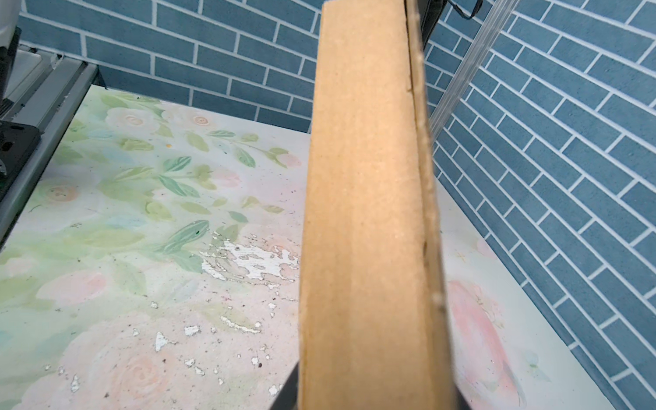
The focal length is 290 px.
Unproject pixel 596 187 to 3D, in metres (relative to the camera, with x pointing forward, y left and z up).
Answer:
(0.462, -0.470, 0.029)

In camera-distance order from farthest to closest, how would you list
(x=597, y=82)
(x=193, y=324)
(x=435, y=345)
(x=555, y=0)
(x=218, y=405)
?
1. (x=555, y=0)
2. (x=597, y=82)
3. (x=193, y=324)
4. (x=218, y=405)
5. (x=435, y=345)

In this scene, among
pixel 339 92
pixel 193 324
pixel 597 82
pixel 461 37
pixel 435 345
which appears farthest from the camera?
pixel 461 37

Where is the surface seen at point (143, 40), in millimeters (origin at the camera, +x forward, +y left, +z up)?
(545, 306, 261)

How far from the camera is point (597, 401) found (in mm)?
396

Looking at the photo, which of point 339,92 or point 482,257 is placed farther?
point 482,257

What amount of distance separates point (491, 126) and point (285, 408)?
74.4cm

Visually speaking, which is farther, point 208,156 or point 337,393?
point 208,156

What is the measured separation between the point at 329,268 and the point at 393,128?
46mm

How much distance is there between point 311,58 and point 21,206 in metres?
0.49

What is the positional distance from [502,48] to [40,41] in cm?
86.6

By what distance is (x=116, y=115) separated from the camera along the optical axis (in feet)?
1.58

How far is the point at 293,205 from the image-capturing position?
1.555ft

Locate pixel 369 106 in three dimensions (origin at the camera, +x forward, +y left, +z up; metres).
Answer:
(0.102, -0.015, 0.032)

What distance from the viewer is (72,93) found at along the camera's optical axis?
1.577ft

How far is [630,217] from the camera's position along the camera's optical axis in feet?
1.37

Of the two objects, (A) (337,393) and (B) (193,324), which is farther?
(B) (193,324)

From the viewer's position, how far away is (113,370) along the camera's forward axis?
0.26 m

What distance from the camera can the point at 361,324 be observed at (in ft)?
0.24

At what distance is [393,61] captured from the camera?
107mm

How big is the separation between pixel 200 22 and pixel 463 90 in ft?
1.99

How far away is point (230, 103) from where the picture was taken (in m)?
0.65

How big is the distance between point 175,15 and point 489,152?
2.208 feet
